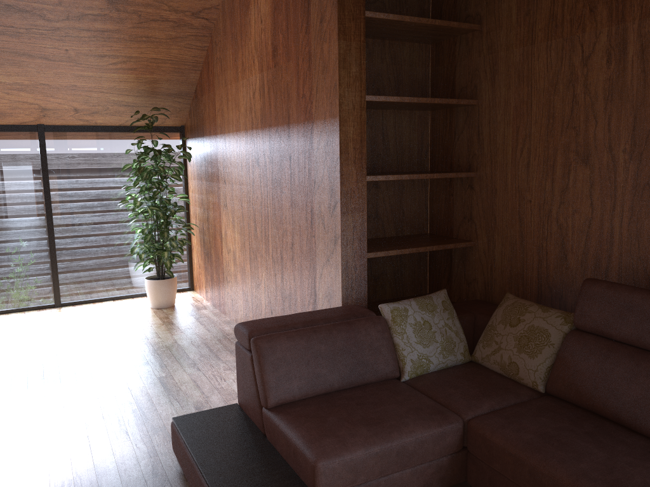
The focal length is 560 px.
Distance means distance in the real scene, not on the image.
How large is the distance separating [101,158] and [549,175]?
3.84m

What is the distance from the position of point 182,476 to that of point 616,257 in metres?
1.99

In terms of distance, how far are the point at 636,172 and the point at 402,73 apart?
1.46 m

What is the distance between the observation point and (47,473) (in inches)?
90.3

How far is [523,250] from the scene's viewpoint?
279 cm

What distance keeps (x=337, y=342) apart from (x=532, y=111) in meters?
1.43

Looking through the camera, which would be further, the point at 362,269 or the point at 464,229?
the point at 464,229

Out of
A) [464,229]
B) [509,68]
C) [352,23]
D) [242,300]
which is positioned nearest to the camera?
[352,23]

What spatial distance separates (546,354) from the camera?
7.43 feet

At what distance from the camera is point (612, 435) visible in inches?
74.1

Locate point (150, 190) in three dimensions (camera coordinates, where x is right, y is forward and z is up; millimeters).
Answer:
(-1468, 4487, 448)

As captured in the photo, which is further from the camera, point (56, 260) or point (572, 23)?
point (56, 260)

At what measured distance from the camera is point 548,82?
2.57 m

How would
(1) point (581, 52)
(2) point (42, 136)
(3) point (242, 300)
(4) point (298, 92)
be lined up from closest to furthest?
(1) point (581, 52), (4) point (298, 92), (3) point (242, 300), (2) point (42, 136)

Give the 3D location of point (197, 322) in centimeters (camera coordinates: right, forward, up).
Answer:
(-106, 437, -59)

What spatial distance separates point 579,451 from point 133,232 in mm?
4316

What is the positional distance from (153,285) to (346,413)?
10.1ft

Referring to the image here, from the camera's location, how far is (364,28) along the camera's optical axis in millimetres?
2599

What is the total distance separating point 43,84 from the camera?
4.23 metres

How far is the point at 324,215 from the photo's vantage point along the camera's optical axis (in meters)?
2.82

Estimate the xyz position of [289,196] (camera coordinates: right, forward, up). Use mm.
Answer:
(-252, 3186, 286)

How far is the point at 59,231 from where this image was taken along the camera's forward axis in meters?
4.85

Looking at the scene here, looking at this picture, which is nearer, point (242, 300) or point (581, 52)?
point (581, 52)
